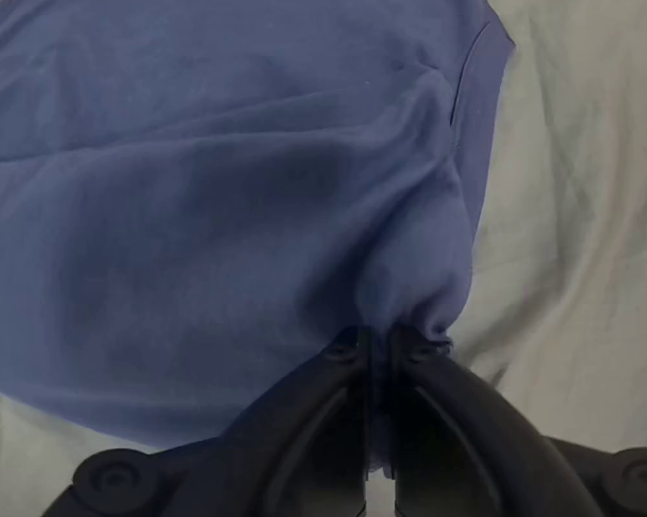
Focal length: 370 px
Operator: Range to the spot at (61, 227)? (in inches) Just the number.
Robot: 5.5
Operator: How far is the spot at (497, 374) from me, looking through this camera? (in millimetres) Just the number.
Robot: 112
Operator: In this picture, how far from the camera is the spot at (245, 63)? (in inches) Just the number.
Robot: 6.0
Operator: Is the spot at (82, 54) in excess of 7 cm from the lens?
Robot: yes
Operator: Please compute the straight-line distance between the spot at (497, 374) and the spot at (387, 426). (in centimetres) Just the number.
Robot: 4.4
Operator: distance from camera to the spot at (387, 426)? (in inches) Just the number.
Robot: 3.8
